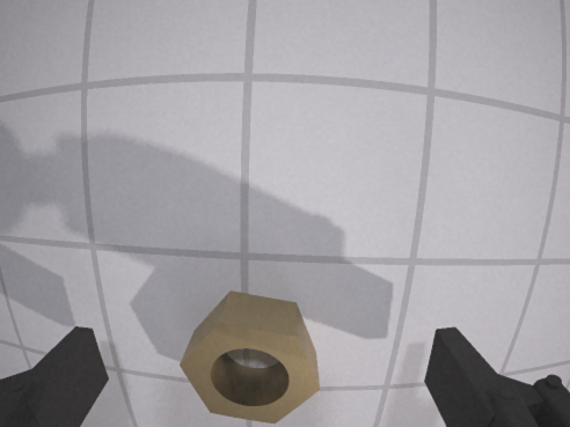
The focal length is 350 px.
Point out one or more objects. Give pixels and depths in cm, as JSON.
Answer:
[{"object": "nut", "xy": [245, 382], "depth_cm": 11.3}]

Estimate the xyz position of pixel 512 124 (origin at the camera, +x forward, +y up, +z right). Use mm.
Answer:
(97, 30, 75)

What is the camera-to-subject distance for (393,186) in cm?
10.4

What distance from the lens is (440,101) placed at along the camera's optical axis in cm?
9.7

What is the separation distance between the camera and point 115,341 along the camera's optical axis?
121 mm

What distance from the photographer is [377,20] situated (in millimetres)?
91

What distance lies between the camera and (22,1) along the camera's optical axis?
0.290 feet

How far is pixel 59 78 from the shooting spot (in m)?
0.096

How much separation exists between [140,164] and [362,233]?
0.073m

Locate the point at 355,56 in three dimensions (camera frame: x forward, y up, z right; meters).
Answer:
(0.094, 0.046, 0.020)

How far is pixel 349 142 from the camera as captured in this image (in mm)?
101

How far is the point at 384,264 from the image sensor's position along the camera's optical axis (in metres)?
0.110

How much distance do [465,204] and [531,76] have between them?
5.2 cm
